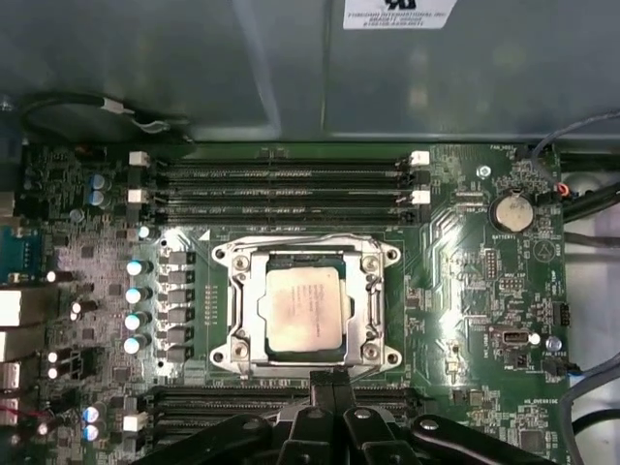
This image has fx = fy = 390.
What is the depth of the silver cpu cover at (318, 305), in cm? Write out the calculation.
Actual size ≈ 8.3 cm
Opposite edges: (228, 304), (384, 307)
Apparent size = √((384 - 228)² + (307 - 304)²) = 156 px
Depth = focal length × actual size / apparent size = 390 × 8.3 / 156 = 20.8 cm
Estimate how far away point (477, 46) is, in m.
0.124
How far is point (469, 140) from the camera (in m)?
0.215
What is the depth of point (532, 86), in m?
0.153
